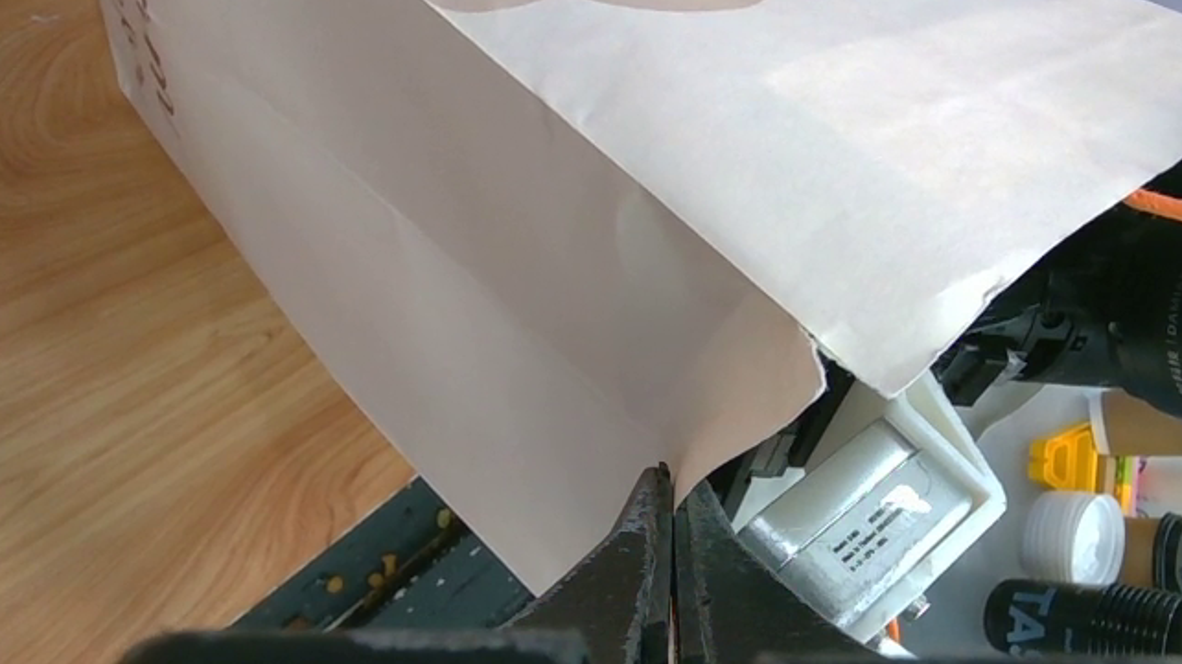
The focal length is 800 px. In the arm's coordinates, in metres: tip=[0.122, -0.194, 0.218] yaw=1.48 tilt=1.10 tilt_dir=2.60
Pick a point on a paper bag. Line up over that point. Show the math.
Paper bag: at (590, 168)
Where the gripper would land: (315, 444)
Offset right in the image ≈ -0.029 m (measured parallel to the ground, though from here the point appears right of the landing spot)
Offset up in the image ≈ 0.051 m
Image right, in the arm's axes = (cos(yaw), sin(yaw)) = (cos(1.48), sin(1.48)) = (0.091, 0.996)
Image up, in the arm's axes = (-sin(yaw), cos(yaw)) = (-0.996, 0.091)
Move = offset right · image right + offset up · image up = -0.029 · (0.091, 0.996) + 0.051 · (-0.996, 0.091) = (-0.053, -0.024) m
Target = tip + move = (0.122, -0.194) + (-0.053, -0.024) = (0.069, -0.218) m
Length of the move = √((-0.053)² + (-0.024)²) = 0.058 m
Lined up before the move (within 0.02 m)? 0.058 ≥ 0.02, so no
